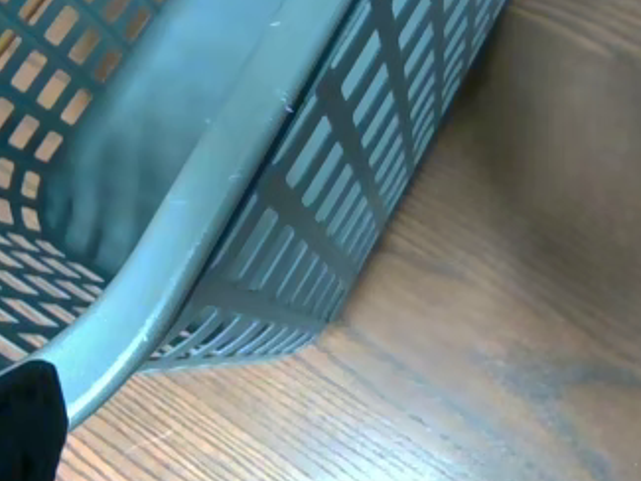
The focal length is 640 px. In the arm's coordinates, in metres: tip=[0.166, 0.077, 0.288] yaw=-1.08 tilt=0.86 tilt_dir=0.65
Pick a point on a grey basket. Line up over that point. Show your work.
Grey basket: pixel (107, 30)
Spot straight below the gripper: (455, 428)
Error right in the picture ~ -0.224 m
Error up in the picture ~ 0.253 m
Picture right, in the arm's axes = (cos(yaw), sin(yaw)) = (cos(-1.08), sin(-1.08)) = (0.471, -0.882)
Picture up, in the arm's axes = (-sin(yaw), cos(yaw)) = (0.882, 0.471)
Move = error right * picture right + error up * picture up = -0.224 * (0.471, -0.882) + 0.253 * (0.882, 0.471) = (0.118, 0.317) m
Target = tip + move = (0.166, 0.077) + (0.118, 0.317) = (0.284, 0.394) m
Length of the move = sqrt(0.118**2 + 0.317**2) = 0.338 m
Lined up before moving (within 0.02 m)? 0.338 >= 0.02, so no
